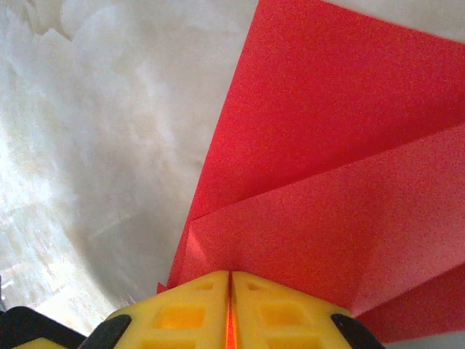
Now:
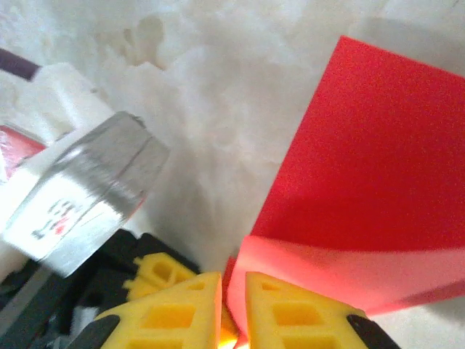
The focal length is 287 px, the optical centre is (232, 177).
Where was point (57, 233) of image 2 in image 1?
out of view
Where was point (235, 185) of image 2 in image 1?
[159, 188]
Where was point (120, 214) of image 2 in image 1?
moved
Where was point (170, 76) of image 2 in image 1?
[79, 47]
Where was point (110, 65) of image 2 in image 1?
[14, 34]
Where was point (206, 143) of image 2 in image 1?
[125, 134]
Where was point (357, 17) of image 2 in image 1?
out of view
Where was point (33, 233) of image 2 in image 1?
out of view
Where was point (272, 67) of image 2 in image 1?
[192, 30]
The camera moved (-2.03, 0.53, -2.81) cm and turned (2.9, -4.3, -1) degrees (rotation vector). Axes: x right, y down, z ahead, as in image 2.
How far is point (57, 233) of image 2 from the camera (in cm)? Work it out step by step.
In image 1: out of view, so can't triangulate
Estimated depth ≈ 8.3 cm
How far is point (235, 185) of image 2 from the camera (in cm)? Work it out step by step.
In image 1: (159, 188)
Lens distortion: small
Corrected for the turn = (159, 188) rotated by (-2.9, 4.3, 1) degrees = (181, 201)
Shift in x = 181 − 235 = -54 px
Pixels from centre = 181 − 232 = -51 px
Depth = (focal length × move right − pixels from centre × move ahead) / shift = (287 × (-2.03) − (-51) × (-2.81)) / (-54) = (-582.61 − 143.31) / (-54) = -725.92 / (-54) = 13.4 cm
